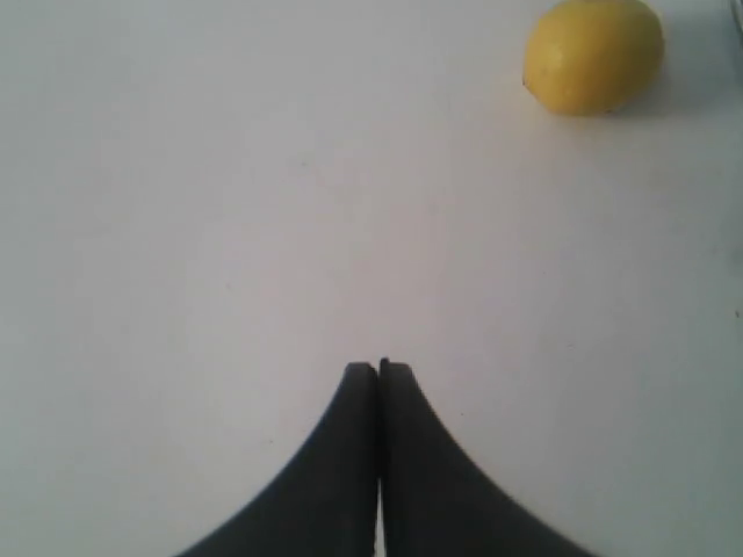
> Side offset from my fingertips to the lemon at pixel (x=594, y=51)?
3.9 in to the right
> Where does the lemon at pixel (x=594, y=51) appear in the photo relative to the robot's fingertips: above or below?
above
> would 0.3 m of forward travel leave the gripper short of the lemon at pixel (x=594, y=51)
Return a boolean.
false
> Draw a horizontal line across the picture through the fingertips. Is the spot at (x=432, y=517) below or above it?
below
